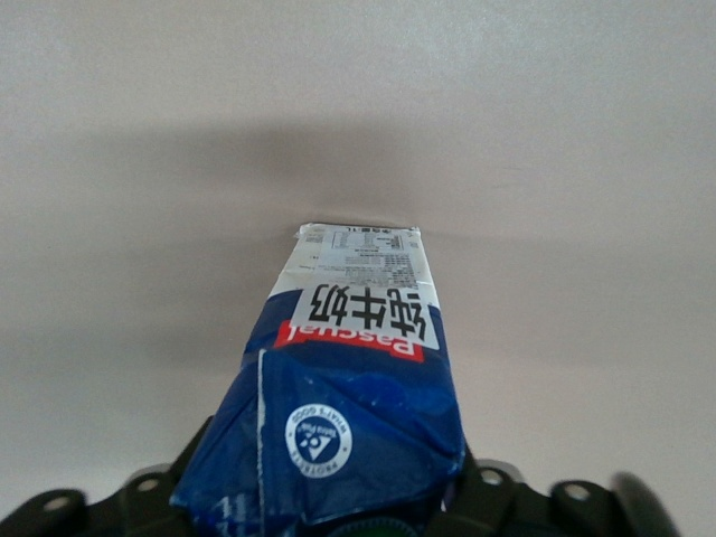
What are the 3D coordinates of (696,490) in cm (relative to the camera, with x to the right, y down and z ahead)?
(26.9, 17.6, 34.4)

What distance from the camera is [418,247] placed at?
0.246 meters

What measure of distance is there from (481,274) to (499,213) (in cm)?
4.1

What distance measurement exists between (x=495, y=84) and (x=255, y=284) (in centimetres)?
18.5

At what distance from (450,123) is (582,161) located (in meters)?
0.081

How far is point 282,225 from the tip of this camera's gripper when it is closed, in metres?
0.139

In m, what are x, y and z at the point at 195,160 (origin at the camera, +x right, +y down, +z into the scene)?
(-0.096, -0.064, 0.251)

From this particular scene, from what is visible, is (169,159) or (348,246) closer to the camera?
(348,246)

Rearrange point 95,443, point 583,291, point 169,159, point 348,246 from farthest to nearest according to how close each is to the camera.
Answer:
point 95,443 → point 583,291 → point 169,159 → point 348,246

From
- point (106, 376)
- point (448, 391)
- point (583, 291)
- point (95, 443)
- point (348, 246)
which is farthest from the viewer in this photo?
point (95, 443)

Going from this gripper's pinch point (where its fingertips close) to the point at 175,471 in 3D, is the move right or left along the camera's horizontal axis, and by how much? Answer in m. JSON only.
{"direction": "left", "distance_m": 0.039}

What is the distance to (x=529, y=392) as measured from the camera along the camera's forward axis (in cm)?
31.0

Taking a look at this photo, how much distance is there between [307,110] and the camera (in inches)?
9.45

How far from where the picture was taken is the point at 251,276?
279 millimetres

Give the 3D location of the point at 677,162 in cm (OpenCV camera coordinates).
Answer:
(18.3, -6.2, 24.8)

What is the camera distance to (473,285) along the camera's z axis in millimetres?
279

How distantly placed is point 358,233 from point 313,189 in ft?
0.122

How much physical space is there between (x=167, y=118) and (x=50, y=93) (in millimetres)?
64

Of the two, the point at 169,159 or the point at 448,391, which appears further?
the point at 169,159

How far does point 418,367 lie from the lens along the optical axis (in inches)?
5.29

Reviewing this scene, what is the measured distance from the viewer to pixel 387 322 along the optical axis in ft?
0.514

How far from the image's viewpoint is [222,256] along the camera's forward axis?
0.273 meters

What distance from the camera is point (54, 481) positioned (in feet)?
1.145

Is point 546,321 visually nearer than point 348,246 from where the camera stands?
No

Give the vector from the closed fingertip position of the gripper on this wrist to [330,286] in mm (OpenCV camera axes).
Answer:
(-2, -53, 18)

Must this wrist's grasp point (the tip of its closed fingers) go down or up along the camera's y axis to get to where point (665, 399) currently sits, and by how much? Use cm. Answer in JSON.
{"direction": "down", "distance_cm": 3.5}

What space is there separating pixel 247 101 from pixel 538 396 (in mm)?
276
